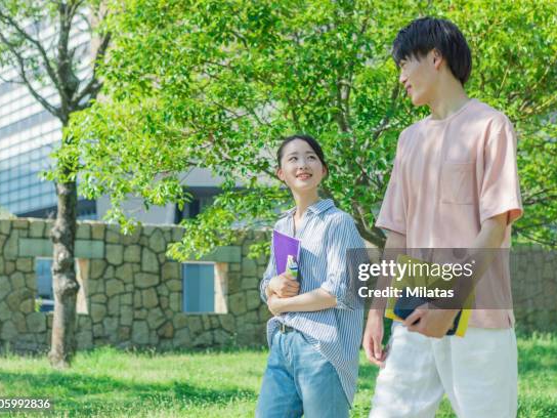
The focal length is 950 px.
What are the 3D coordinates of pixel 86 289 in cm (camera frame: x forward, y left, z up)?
(1460, 295, -124)

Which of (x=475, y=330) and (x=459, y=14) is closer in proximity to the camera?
(x=475, y=330)

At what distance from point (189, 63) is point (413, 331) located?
5.63m

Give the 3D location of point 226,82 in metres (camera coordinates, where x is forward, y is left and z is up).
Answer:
(7.90, 0.43, 1.05)

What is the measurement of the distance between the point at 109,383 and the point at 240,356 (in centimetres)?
456

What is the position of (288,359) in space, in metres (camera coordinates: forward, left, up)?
(3.52, -0.04, -0.56)

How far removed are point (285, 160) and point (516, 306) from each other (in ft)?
54.3

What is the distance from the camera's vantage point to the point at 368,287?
10.4 feet

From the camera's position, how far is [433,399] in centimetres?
271

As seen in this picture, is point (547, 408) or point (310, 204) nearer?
point (310, 204)

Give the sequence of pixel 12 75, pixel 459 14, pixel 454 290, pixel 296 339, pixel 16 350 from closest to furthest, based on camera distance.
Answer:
pixel 454 290
pixel 296 339
pixel 459 14
pixel 16 350
pixel 12 75

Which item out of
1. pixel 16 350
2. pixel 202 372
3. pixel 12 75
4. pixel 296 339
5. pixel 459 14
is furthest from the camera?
pixel 12 75

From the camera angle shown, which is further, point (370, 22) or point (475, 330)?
point (370, 22)

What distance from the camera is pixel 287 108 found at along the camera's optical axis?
311 inches

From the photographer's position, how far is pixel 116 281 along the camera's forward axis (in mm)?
14883

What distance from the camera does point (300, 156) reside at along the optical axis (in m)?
3.70

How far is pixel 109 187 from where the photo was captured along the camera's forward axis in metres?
8.76

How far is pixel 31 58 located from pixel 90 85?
33.7 inches

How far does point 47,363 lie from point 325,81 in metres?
6.09

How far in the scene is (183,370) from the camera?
11913mm

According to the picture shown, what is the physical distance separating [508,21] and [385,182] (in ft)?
5.38

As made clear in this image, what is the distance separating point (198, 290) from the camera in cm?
1847

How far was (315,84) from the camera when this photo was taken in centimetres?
784
